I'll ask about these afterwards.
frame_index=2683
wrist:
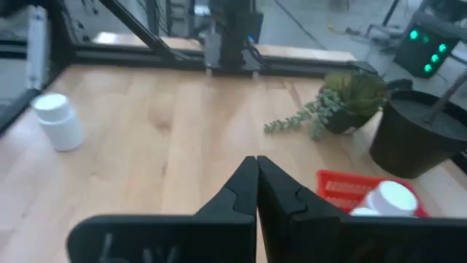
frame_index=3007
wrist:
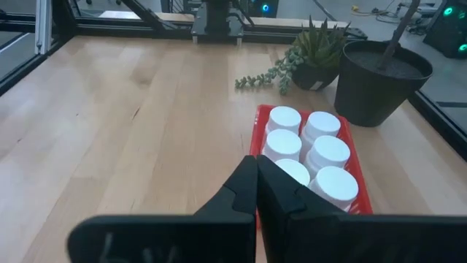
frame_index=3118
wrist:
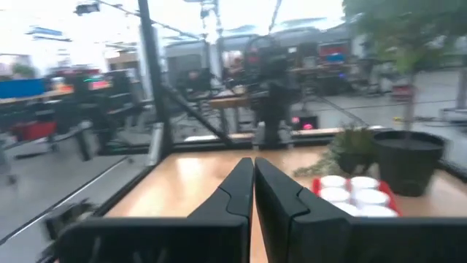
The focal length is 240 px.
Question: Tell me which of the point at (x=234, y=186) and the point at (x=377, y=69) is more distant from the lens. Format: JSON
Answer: {"value": "point at (x=377, y=69)"}

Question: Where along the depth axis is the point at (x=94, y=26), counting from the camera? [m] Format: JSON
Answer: {"value_m": 3.664}

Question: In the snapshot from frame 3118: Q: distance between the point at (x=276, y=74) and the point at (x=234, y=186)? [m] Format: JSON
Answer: {"value_m": 0.564}

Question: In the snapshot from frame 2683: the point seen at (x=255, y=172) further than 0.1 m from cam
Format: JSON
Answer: {"value": false}

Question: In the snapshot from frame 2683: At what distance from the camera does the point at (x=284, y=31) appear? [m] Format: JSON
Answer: {"value_m": 3.516}

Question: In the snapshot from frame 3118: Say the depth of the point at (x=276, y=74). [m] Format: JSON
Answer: {"value_m": 0.603}

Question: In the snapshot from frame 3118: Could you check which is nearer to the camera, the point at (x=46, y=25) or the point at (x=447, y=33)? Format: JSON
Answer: {"value": "point at (x=447, y=33)"}

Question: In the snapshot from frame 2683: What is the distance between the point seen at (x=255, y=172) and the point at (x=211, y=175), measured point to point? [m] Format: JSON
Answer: {"value_m": 0.244}

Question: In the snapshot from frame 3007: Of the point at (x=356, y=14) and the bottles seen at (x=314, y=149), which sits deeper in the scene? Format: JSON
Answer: {"value": "point at (x=356, y=14)"}

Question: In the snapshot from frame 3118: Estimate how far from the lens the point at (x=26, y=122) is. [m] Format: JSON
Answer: {"value_m": 3.025}

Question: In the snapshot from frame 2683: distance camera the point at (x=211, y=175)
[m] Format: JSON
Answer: {"value_m": 0.324}

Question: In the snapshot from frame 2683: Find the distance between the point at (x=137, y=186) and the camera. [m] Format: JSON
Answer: {"value_m": 0.296}

